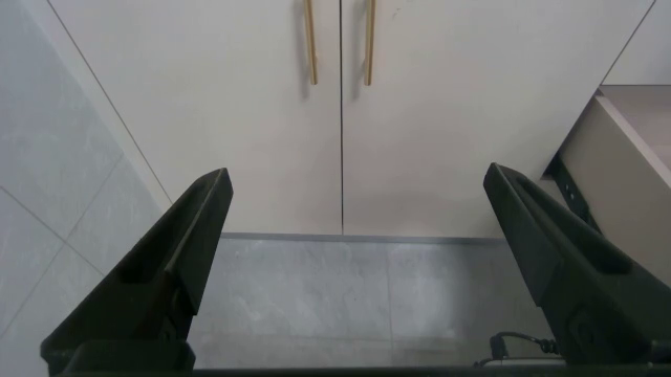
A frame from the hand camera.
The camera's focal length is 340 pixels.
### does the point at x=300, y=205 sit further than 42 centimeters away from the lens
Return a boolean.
True

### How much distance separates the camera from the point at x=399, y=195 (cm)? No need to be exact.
73 centimeters.

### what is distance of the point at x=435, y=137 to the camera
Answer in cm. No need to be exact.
Roughly 61 centimeters from the viewpoint.

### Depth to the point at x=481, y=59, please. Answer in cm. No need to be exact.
49 centimeters from the camera.

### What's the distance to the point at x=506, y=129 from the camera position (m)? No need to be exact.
0.59 meters from the camera.

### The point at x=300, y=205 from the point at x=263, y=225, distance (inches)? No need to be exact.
I'd say 5 inches.

